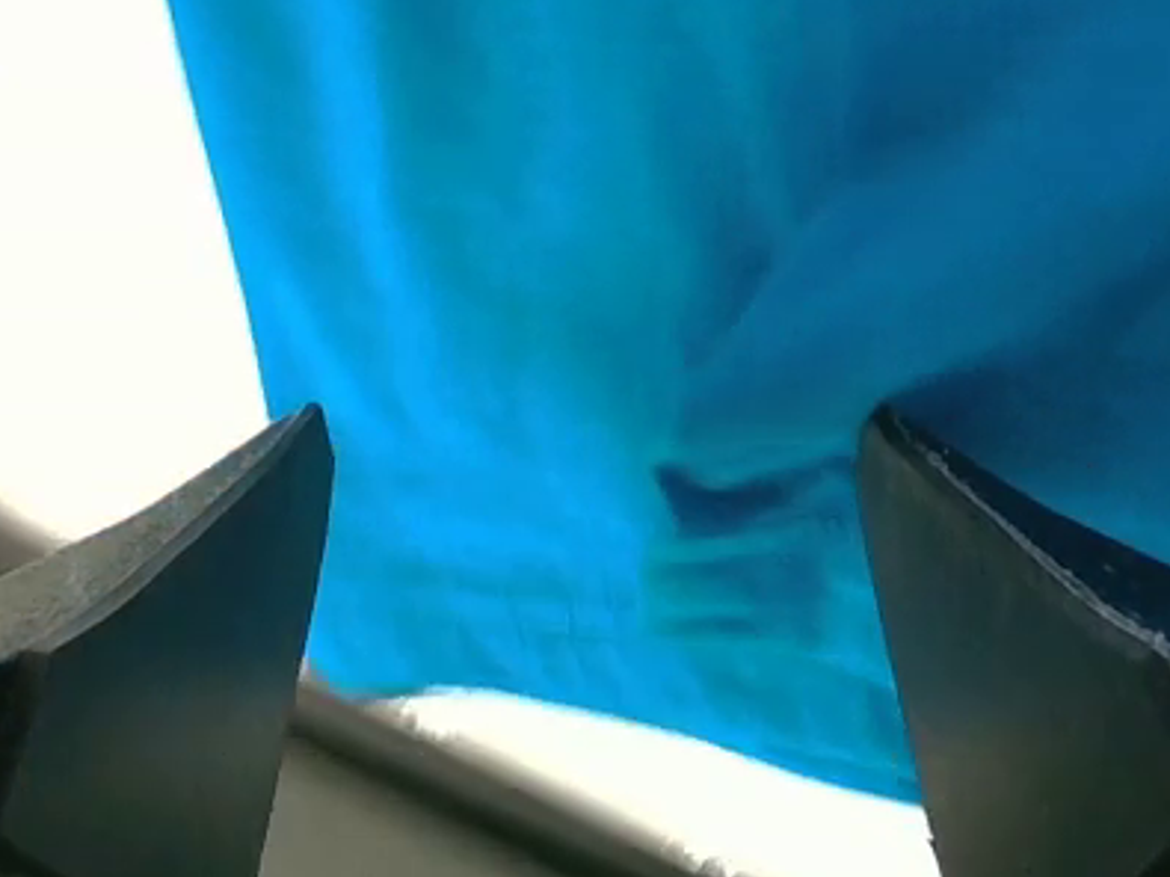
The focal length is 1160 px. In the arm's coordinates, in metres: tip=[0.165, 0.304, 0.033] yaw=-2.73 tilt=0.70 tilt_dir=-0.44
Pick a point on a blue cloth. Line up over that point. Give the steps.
Blue cloth: pixel (753, 4)
Spot straight below the gripper: (645, 397)
Offset right in the picture ≈ 0.015 m
Offset up in the picture ≈ 0.054 m
Picture right, in the arm's axes = (cos(yaw), sin(yaw)) = (cos(-2.73), sin(-2.73)) = (-0.916, -0.400)
Picture up, in the arm's axes = (-sin(yaw), cos(yaw)) = (0.400, -0.916)
Move = offset right × picture right + offset up × picture up = 0.015 × (-0.916, -0.400) + 0.054 × (0.400, -0.916) = (0.008, -0.055) m
Goal = tip + move = (0.165, 0.304) + (0.008, -0.055) = (0.173, 0.249) m
Distance to move = √(0.008² + (-0.055)²) = 0.056 m
Already lined up (within 0.02 m)? 0.056 ≥ 0.02, so no
